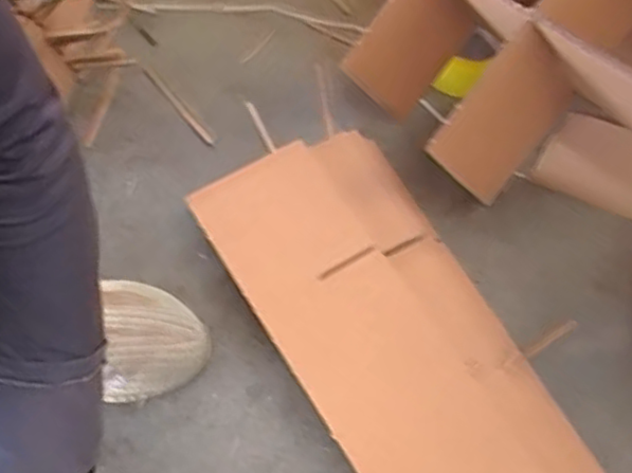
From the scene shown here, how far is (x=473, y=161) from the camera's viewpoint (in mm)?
594

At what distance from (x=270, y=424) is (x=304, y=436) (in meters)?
0.031

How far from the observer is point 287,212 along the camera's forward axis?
2.053ft

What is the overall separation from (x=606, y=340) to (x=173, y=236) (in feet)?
1.390

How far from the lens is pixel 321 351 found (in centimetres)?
57.7

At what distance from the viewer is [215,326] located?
62.7 cm

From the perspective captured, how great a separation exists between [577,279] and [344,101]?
29.7 centimetres

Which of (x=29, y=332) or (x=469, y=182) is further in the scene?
(x=469, y=182)

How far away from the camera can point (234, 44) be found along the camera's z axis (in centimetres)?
77.4

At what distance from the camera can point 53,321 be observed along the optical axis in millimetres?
381

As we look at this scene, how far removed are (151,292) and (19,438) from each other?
0.766 ft

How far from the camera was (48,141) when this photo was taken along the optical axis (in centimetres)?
33.9

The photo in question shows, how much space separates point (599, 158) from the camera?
624 millimetres

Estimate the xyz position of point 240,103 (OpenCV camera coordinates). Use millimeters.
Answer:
(-80, -140, 733)

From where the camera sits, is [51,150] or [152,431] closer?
[51,150]

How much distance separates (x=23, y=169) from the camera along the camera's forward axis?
0.333 m

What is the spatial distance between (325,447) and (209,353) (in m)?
0.129

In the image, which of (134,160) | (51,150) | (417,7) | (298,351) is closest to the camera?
(51,150)

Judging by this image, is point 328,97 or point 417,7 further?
point 328,97

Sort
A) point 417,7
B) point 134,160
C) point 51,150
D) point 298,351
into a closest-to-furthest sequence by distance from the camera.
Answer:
point 51,150 < point 298,351 < point 417,7 < point 134,160

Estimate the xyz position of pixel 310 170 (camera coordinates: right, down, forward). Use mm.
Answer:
(-5, -61, 647)

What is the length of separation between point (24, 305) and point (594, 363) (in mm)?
503

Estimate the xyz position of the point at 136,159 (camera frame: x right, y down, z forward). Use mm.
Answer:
(-185, -79, 713)
